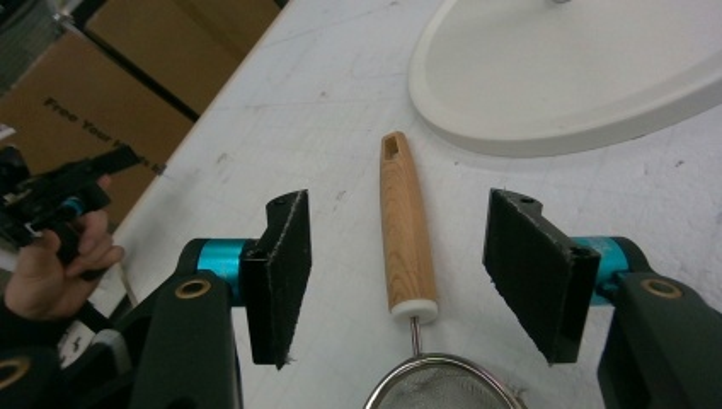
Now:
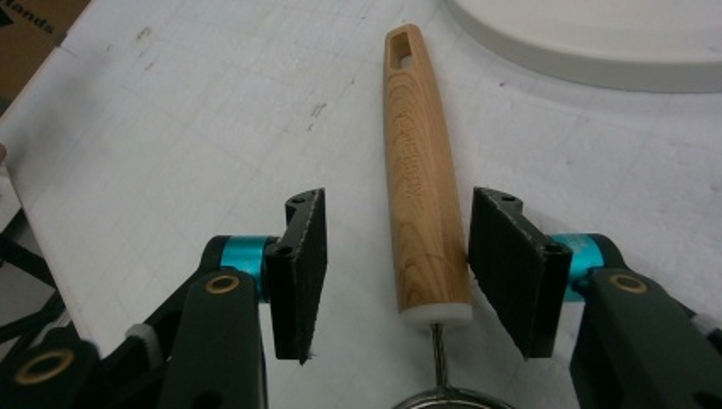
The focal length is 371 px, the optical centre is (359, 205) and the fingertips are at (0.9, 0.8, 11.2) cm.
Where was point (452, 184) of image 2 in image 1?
[423, 230]
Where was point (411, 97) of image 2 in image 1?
[397, 177]
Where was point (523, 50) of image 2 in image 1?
[464, 140]
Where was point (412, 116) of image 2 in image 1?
[398, 188]
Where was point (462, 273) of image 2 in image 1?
[431, 282]
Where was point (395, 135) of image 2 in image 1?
[387, 201]
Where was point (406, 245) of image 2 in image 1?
[392, 266]
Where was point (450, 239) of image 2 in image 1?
[422, 262]
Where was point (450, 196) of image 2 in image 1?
[422, 237]
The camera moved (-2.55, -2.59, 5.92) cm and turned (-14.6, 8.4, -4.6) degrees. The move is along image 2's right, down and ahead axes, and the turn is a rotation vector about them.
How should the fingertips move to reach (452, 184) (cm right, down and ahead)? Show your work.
In image 1: (423, 230)
Lens distortion: small
Corrected for the turn = (423, 230) rotated by (14.6, -8.4, 4.6) degrees = (370, 138)
Parallax in x = 370 - 452 = -82 px
Pixels from centre = 370 - 359 = 11 px
Depth = (focal length * move right - pixels from centre * move ahead) / parallax = (371 * (-2.55) - 11 * 5.92) / (-82) = (-946.05 - 65.12) / (-82) = -1011.17 / (-82) = 12.3 cm
Right of the camera = (x - centre x) * depth / focal length = (452 - 359) * 12.3 / 371 = 3.1 cm
Down from the camera = (y - centre y) * depth / focal length = (184 - 205) * 12.3 / 371 = -0.7 cm
Offset = (right, down, depth) - fingertips = (3.1, -0.7, 12.3) - (0.9, 0.8, 11.2) = (2.2, -1.5, 1.1) cm
Would closing now pinch that exact spot? maybe
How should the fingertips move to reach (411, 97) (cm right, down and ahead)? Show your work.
In image 1: (397, 177)
Lens distortion: small
Corrected for the turn = (397, 177) rotated by (14.6, -8.4, 4.6) degrees = (349, 79)
Parallax in x = 349 - 411 = -62 px
Pixels from centre = 349 - 359 = -10 px
Depth = (focal length * move right - pixels from centre * move ahead) / parallax = (371 * (-2.55) - (-10) * 5.92) / (-62) = (-946.05 - (-59.2)) / (-62) = -886.85 / (-62) = 14.3 cm
Right of the camera = (x - centre x) * depth / focal length = (411 - 359) * 14.3 / 371 = 2.0 cm
Down from the camera = (y - centre y) * depth / focal length = (97 - 205) * 14.3 / 371 = -4.2 cm
Offset = (right, down, depth) - fingertips = (2.0, -4.2, 14.3) - (0.9, 0.8, 11.2) = (1.1, -5.0, 3.1) cm
Would closing now pinch that exact spot? no
